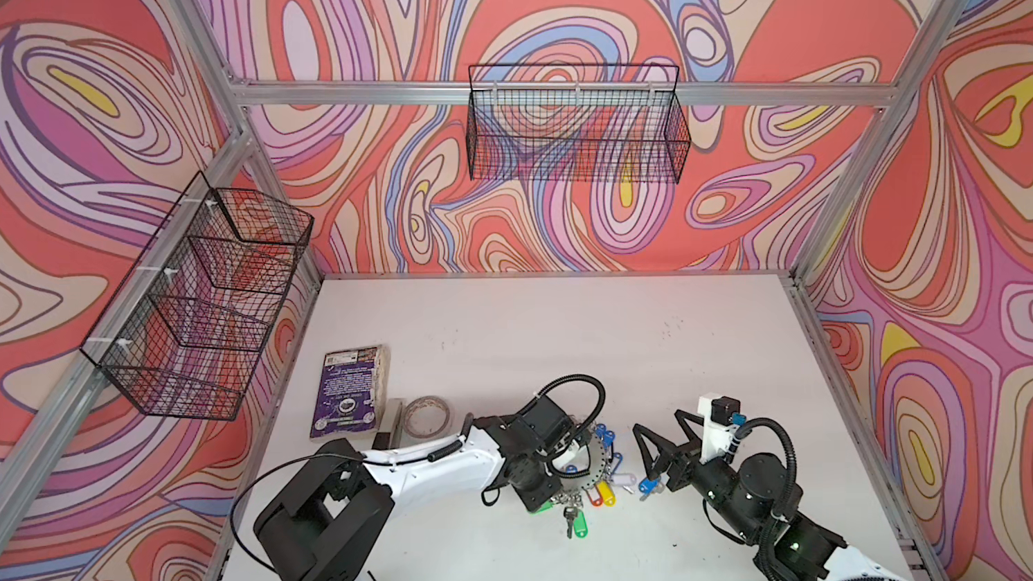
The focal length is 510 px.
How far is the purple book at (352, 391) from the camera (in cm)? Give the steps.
Opposite edges: (317, 389), (386, 393)
Physical size ≈ 14.0 cm
Size in the image = √((386 - 317)² + (393 - 389)²) = 69 px
Distance = focal length × physical size / size in the image = 510 × 14.0 / 69 = 103.5 cm
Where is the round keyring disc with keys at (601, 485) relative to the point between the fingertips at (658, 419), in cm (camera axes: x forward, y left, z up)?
11.6, 7.3, -13.9
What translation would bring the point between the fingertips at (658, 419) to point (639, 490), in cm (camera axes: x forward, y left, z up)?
11.7, 0.6, -14.8
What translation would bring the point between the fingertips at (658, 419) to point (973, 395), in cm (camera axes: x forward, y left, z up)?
0.0, -48.6, 3.6
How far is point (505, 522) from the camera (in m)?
0.858
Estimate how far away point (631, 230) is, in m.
1.202
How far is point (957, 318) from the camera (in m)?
0.808
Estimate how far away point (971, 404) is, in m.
0.785
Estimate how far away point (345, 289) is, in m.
1.251
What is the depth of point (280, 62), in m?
0.891
